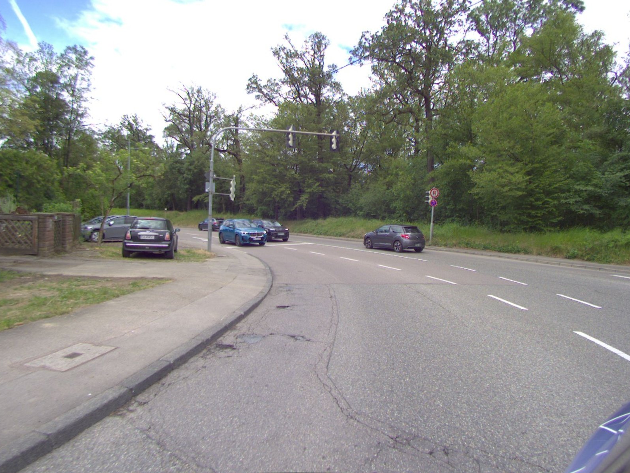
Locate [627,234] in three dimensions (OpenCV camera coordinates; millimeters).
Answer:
(12957, -94, 16840)

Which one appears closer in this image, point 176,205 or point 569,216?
point 569,216

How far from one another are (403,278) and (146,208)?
225 ft

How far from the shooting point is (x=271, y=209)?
50689mm

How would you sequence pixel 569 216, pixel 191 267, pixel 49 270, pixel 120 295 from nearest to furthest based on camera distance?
pixel 120 295 < pixel 49 270 < pixel 191 267 < pixel 569 216

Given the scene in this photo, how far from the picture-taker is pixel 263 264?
44.7 ft

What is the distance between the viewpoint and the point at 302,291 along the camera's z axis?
8913 millimetres

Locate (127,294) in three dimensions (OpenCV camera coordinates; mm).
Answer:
(-3260, 972, 6663)

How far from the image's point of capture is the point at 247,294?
307 inches

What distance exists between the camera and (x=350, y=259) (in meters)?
16.3

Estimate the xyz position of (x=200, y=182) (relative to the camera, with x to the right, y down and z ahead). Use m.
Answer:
(-17.40, -7.83, 58.47)

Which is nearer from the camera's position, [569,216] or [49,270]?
[49,270]

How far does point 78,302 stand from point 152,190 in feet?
197

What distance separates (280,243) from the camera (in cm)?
2530

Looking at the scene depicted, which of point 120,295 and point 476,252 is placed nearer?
point 120,295

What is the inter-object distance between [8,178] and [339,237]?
21.1 m

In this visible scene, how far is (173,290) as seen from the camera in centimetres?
731

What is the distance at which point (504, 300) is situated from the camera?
26.9 feet

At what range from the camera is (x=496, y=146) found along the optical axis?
878 inches

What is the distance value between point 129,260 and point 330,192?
3157 cm

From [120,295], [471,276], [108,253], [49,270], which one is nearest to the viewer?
[120,295]

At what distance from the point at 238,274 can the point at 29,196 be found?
11.6m

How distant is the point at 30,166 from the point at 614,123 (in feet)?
96.7
